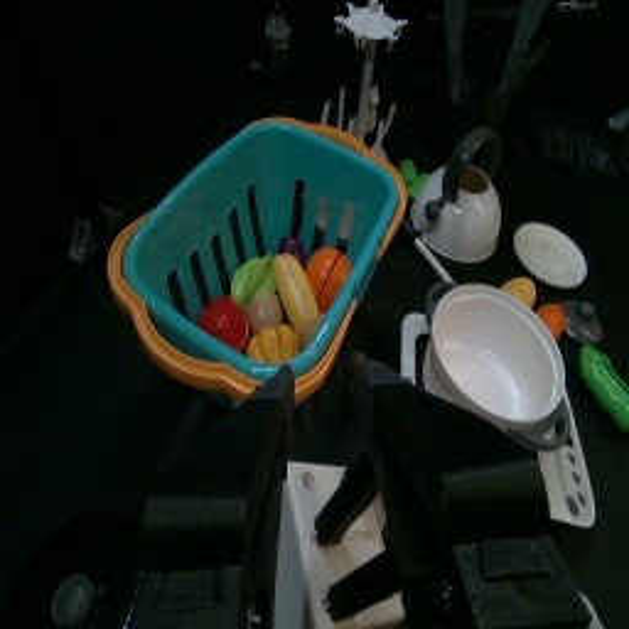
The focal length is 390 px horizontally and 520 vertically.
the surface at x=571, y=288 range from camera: 567 mm
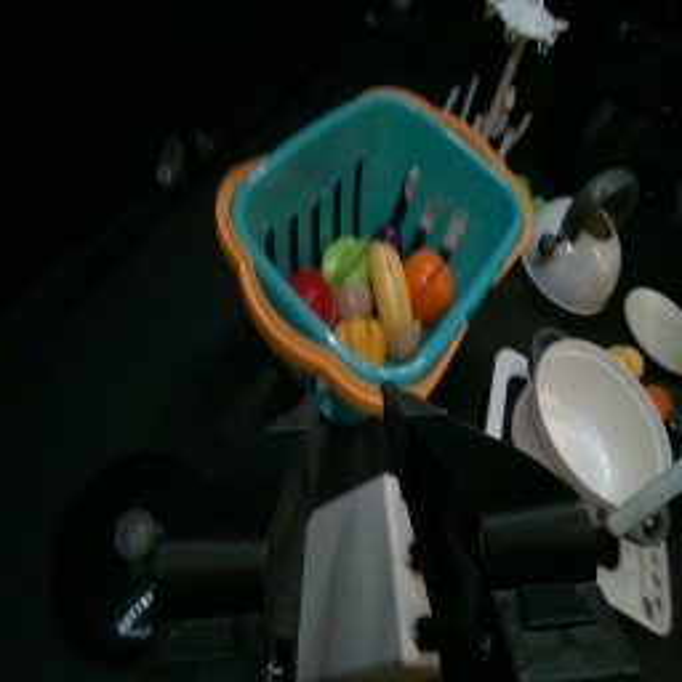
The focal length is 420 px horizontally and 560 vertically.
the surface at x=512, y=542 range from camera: 71 mm
